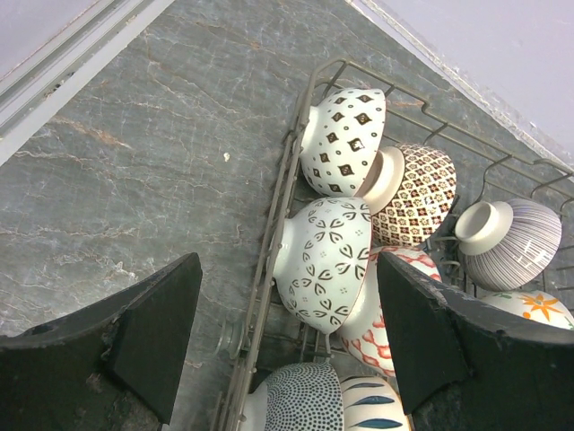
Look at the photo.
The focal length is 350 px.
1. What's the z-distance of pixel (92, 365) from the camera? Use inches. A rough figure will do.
3 inches
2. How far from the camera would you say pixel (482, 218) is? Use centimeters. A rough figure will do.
37 centimeters
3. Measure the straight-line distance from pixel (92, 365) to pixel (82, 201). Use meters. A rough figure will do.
0.28 meters
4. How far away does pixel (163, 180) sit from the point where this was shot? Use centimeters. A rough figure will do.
33 centimeters
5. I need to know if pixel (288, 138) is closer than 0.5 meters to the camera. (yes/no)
Yes
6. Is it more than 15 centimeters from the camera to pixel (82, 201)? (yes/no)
Yes
